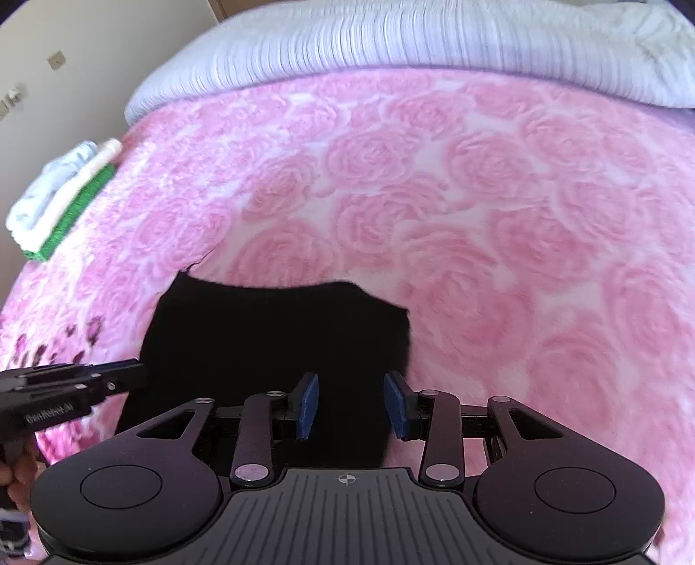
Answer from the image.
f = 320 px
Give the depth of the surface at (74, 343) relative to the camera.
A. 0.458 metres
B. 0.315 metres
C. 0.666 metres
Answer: B
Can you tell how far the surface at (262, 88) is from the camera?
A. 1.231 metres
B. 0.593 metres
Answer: B
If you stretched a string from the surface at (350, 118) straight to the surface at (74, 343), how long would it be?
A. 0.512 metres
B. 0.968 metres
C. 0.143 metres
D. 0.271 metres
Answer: A
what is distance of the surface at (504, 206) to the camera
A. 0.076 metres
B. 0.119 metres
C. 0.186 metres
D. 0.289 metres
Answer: D
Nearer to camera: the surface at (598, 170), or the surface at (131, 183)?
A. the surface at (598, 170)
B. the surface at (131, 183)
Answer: A
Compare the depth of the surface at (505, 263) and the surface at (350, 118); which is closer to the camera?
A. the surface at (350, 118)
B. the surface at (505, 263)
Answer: B
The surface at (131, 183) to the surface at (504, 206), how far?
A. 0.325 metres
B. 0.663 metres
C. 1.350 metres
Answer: B
